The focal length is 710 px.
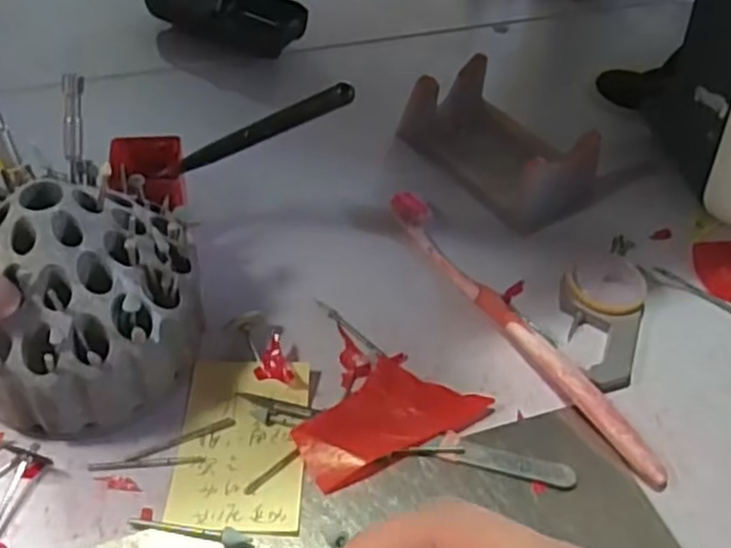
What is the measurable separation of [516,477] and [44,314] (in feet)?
0.626

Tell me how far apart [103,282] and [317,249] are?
5.18 inches

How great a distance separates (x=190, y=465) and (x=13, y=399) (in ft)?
0.235

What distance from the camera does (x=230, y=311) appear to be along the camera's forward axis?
1.078ft

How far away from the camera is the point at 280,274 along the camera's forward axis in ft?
1.155

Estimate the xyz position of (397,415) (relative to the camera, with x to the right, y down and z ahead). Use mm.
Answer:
(13, 59, 300)

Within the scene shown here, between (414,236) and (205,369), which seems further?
(414,236)

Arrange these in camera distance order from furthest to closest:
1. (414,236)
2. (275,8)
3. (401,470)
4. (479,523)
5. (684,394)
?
(275,8) > (414,236) > (684,394) > (401,470) > (479,523)

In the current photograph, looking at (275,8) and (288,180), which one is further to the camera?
(275,8)

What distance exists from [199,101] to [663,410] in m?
0.319

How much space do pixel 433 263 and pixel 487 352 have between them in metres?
0.055

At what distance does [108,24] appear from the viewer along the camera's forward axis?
492 millimetres

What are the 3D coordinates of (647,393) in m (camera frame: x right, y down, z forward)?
(0.128, 0.054, 0.330)

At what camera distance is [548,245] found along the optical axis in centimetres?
38.0

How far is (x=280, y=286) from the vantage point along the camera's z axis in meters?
0.346

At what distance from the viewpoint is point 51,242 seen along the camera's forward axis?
0.247 meters

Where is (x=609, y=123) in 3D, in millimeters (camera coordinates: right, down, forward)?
(156, -97, 460)

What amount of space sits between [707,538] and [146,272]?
0.240 meters

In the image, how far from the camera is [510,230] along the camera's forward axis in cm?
38.7

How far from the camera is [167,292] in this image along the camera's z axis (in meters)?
0.275

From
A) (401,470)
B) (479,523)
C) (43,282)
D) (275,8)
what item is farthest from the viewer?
(275,8)

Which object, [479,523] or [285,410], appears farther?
[285,410]

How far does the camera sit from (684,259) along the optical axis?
1.251 ft
